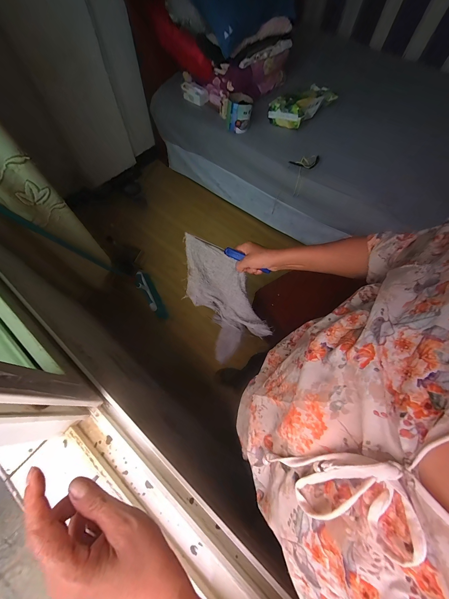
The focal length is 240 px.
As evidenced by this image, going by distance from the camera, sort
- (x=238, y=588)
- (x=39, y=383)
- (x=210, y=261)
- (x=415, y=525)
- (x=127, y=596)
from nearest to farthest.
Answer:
1. (x=415, y=525)
2. (x=127, y=596)
3. (x=39, y=383)
4. (x=238, y=588)
5. (x=210, y=261)

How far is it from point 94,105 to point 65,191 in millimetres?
547

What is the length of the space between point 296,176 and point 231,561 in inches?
54.45

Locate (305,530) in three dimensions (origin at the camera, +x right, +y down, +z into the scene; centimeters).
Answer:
(7.3, 20.8, 21.3)

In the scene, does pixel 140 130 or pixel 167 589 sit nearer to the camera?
pixel 167 589

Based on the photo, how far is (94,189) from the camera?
5.451ft

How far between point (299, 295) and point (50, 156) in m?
1.654

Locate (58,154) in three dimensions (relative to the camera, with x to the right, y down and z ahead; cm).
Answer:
(-101.2, -88.7, 144.5)

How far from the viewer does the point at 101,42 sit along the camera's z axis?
1242 mm

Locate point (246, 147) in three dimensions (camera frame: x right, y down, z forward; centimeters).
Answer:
(12.0, -84.1, 130.9)

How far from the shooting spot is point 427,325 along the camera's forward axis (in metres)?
0.187

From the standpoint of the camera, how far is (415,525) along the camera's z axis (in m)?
0.148

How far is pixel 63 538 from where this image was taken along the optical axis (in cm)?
18.1

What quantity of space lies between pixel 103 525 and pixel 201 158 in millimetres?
1723

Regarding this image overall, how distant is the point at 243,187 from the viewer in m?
1.504

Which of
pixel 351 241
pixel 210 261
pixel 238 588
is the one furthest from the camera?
pixel 210 261

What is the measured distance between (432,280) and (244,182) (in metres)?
1.448

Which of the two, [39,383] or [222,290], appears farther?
[222,290]

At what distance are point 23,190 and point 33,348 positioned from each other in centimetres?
63.0

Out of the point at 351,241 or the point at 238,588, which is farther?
the point at 351,241

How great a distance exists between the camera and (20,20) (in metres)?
1.076

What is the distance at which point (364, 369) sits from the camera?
0.199 m

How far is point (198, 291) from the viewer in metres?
0.567
